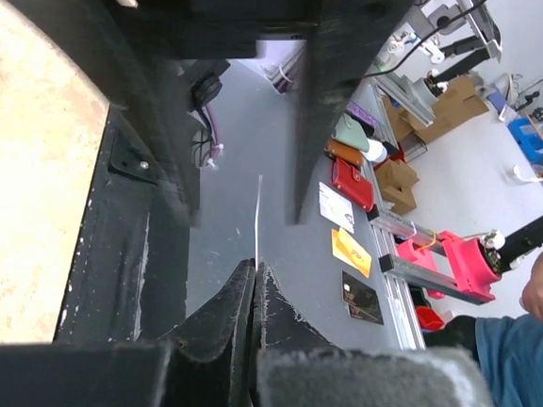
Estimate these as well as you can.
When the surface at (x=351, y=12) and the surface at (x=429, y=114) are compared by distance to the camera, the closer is the surface at (x=351, y=12).
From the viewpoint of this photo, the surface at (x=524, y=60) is 2441 millimetres away.
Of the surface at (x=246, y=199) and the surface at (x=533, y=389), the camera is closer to the surface at (x=246, y=199).
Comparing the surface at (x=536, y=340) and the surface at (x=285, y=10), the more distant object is the surface at (x=536, y=340).
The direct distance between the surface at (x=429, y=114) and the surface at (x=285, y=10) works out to 1444 millimetres.
